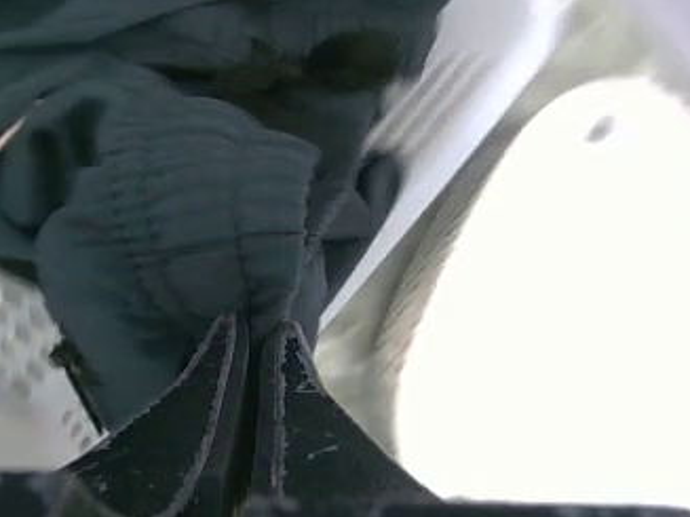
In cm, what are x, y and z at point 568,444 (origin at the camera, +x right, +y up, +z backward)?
(12.4, -10.4, -47.1)

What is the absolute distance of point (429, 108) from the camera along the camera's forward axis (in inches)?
14.90

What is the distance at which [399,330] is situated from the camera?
1.338 feet

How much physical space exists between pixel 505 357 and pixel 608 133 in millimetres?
127

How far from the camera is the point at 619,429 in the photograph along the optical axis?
0.480 m

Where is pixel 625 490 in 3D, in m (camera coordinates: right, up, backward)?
(0.161, -0.133, -0.485)

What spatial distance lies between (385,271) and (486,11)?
6.03 inches

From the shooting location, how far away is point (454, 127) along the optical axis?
0.363 metres

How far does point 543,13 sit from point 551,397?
0.684ft

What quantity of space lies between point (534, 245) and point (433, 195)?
0.354 feet

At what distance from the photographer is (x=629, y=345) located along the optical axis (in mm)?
475

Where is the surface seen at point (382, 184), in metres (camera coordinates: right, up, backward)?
(0.015, 0.031, -0.343)

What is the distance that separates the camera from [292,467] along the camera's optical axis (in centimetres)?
8.1

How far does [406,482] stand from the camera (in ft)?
0.261

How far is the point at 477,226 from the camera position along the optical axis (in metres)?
0.391

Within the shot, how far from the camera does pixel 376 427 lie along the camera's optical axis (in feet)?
1.543

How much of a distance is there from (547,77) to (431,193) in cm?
17.1

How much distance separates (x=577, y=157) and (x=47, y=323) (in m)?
0.274
